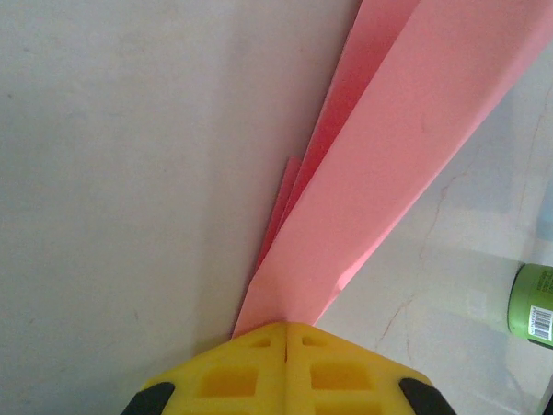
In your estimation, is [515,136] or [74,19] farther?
[515,136]

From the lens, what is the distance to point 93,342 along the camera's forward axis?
2.58 inches

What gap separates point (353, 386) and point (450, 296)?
113 millimetres

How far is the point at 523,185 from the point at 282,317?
0.194 meters

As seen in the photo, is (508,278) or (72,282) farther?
(508,278)

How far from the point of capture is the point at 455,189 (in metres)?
0.154

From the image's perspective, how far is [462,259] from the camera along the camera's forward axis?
6.60 inches

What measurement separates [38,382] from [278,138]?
6.7 cm

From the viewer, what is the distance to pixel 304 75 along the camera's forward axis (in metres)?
0.090

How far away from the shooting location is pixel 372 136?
9.3 centimetres

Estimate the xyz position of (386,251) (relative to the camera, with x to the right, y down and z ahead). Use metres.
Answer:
(0.038, 0.015, 0.125)

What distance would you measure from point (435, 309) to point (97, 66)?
0.504 ft

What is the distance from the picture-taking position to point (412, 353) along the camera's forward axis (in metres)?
0.147

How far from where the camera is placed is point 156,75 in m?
0.067

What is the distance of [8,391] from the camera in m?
0.058

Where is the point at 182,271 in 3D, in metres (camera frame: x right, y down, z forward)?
(-0.020, 0.013, 0.076)
